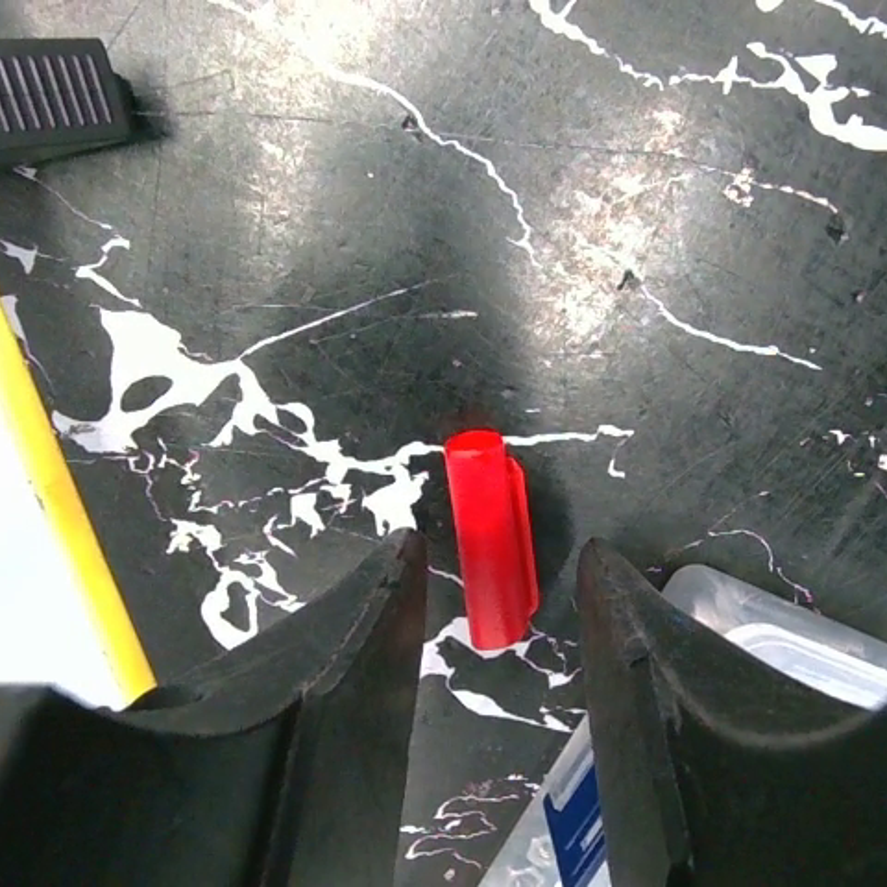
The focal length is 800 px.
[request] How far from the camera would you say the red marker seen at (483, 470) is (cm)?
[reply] The red marker seen at (483, 470) sits about 14.2cm away.
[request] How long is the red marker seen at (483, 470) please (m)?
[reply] I'd guess 0.042m.
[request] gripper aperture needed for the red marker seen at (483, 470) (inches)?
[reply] Maybe 0.6in.
